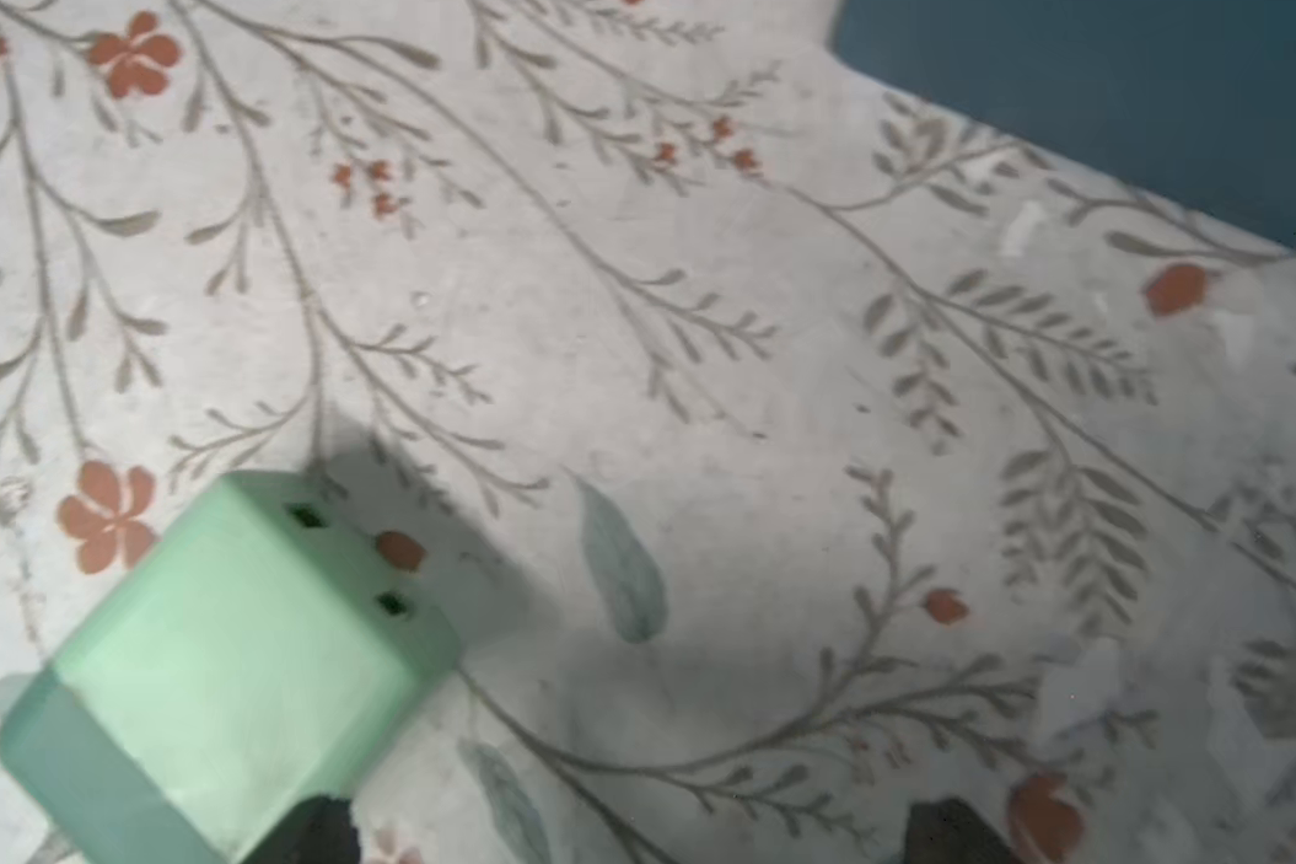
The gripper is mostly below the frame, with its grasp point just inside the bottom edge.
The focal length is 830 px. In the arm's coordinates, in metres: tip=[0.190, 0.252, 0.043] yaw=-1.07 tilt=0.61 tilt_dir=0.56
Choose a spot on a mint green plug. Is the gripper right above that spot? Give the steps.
Mint green plug: at (236, 683)
Spot straight below the gripper: (662, 755)
Offset right in the picture ≈ -0.055 m
Offset up in the picture ≈ 0.014 m
Picture right, in the arm's axes = (cos(yaw), sin(yaw)) = (cos(-1.07), sin(-1.07)) = (0.480, -0.877)
Picture up, in the arm's axes = (-sin(yaw), cos(yaw)) = (0.877, 0.480)
Move = offset right × picture right + offset up × picture up = -0.055 × (0.480, -0.877) + 0.014 × (0.877, 0.480) = (-0.014, 0.055) m
Goal = tip + move = (0.190, 0.252) + (-0.014, 0.055) = (0.176, 0.307) m
Length of the move = √((-0.014)² + 0.055²) = 0.057 m
Lined up (within 0.02 m)? 0.057 ≥ 0.02, so no
